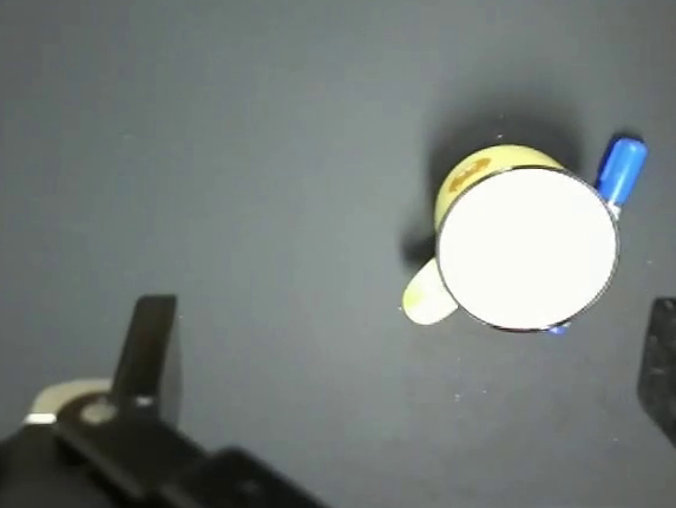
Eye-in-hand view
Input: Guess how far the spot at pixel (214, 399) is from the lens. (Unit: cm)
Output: 62.3 centimetres.
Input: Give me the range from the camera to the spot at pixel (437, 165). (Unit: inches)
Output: 22.1 inches.
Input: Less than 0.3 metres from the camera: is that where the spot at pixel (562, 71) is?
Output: No.
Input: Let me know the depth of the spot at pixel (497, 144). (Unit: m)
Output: 0.556 metres.
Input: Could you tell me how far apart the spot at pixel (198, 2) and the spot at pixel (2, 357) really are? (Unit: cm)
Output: 29.5 centimetres.
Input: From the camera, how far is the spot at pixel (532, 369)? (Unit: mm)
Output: 607 millimetres.
